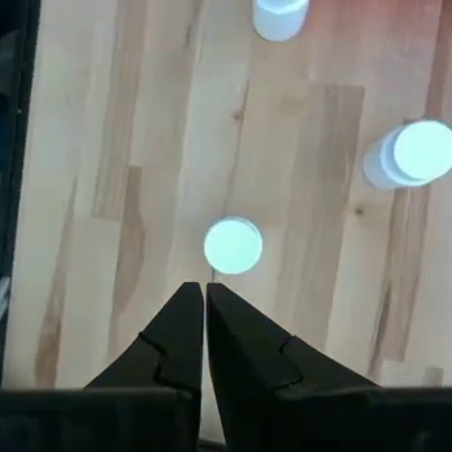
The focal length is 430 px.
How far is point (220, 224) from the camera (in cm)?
27.6
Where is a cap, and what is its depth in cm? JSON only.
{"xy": [276, 24], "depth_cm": 30.2}
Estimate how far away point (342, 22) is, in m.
0.32
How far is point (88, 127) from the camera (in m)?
0.36
